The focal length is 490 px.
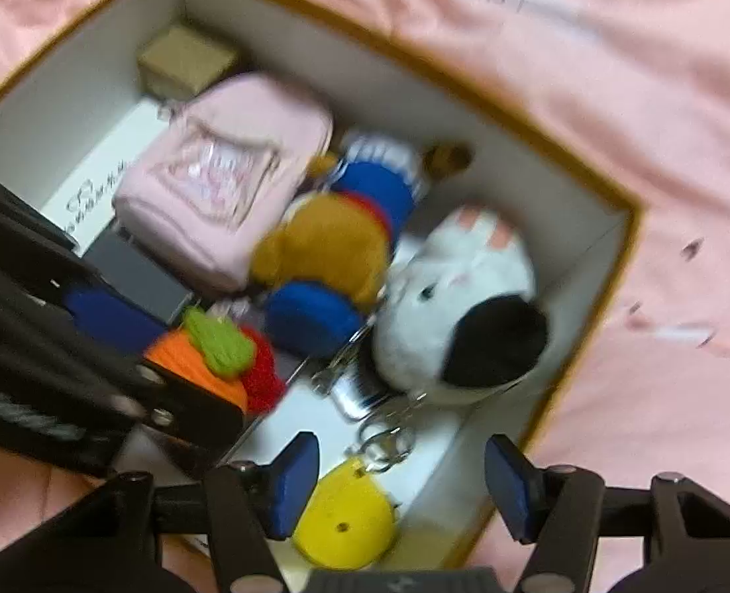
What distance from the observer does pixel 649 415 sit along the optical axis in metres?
0.21

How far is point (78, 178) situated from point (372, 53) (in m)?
0.20

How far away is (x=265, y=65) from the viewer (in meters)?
0.28

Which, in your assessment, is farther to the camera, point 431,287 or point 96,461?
point 431,287

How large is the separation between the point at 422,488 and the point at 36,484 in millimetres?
227

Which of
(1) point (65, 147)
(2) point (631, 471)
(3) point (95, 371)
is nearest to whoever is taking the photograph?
(3) point (95, 371)

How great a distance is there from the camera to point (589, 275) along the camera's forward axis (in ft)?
0.70

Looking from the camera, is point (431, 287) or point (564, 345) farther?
point (431, 287)

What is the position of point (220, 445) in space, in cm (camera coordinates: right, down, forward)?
(-4.9, 5.0, 15.9)

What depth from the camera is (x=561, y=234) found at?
24.8 centimetres

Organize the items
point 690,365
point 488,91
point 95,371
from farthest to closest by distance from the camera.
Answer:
point 690,365, point 488,91, point 95,371

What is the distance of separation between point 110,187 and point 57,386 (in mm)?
221

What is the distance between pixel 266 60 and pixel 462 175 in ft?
0.46

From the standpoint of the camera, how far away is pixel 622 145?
318 millimetres

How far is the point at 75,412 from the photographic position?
0.10 metres

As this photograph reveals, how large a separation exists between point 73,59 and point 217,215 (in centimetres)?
13.6

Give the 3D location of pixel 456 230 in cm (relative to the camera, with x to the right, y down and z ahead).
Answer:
(4.3, -3.1, 23.1)

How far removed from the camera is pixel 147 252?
265mm

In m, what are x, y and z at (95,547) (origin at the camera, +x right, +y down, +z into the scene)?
(-0.041, 0.036, 0.059)

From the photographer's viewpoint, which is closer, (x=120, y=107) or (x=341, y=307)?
(x=341, y=307)

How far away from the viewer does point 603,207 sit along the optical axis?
8.35 inches

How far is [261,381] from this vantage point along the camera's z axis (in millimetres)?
178

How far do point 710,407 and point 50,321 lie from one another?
27.1 cm
